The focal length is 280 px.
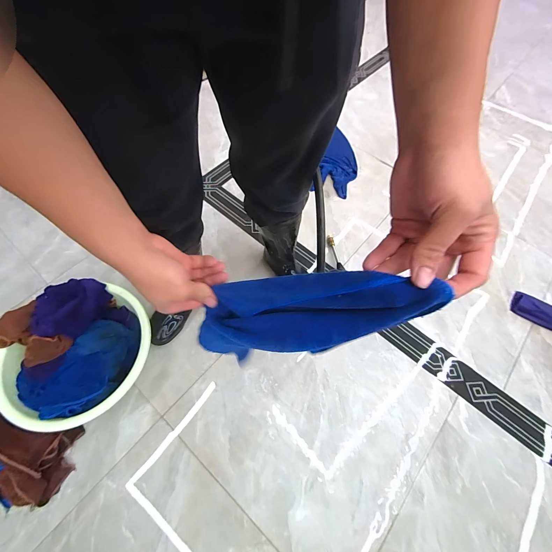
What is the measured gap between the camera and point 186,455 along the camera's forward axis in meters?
0.711

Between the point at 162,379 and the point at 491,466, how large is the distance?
2.958 ft

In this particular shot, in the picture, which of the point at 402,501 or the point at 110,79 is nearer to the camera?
the point at 110,79

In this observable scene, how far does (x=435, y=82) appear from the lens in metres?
0.213

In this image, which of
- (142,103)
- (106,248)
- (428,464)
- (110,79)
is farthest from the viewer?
(428,464)

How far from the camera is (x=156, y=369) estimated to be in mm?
795

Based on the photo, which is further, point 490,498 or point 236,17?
point 490,498

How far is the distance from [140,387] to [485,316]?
1.093m

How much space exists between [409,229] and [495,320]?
910 millimetres

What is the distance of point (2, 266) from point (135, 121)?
975 mm

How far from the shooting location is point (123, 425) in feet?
2.366

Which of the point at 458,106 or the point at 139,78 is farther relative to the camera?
the point at 139,78

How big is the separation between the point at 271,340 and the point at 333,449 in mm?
568

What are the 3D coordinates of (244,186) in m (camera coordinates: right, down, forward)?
(-0.067, -0.187, 0.573)

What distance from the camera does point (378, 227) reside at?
3.442 feet

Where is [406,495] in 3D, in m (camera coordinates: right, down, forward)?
(0.325, 0.548, 0.687)

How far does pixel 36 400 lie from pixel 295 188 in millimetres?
764

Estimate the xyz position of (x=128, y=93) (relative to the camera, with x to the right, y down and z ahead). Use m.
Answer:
(-0.180, -0.223, 0.336)

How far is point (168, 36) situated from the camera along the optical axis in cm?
32.5

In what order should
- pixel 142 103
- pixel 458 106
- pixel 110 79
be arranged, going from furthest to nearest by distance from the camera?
1. pixel 142 103
2. pixel 110 79
3. pixel 458 106

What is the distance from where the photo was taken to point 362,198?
44.03 inches

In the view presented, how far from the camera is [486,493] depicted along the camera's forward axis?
689 mm

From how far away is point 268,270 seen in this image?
3.136ft
